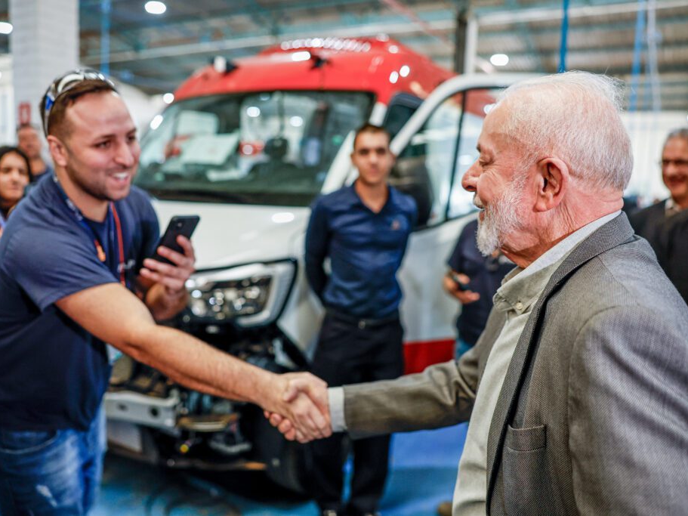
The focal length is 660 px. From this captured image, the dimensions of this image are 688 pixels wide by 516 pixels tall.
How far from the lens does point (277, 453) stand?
310 centimetres

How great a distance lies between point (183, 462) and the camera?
313 centimetres

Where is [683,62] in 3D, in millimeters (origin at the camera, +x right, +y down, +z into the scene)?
(8357, -4810, 16315)

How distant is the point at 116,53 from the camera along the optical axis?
1608 centimetres

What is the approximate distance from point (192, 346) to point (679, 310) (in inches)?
49.2

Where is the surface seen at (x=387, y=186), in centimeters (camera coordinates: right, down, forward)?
(23, -37, 341)

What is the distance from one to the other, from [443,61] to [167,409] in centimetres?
1706

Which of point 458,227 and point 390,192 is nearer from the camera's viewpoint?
point 390,192

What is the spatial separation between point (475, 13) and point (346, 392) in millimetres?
10189

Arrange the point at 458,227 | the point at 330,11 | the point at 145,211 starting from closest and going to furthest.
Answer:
the point at 145,211, the point at 458,227, the point at 330,11

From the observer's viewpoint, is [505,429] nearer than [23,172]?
Yes

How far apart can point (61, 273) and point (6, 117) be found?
592cm

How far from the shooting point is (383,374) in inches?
130

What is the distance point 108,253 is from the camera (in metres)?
2.05

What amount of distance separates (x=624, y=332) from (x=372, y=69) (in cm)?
316

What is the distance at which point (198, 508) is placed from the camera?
3.29 meters

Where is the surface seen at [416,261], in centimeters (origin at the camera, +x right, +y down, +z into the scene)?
(42, 2, 382)

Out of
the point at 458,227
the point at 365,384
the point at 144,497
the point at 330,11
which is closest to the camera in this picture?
the point at 365,384

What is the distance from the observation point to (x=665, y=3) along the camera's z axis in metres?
11.1

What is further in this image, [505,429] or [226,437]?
[226,437]

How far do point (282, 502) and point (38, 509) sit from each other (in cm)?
173

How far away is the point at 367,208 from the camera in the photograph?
10.7 ft

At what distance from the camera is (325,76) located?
3.99m
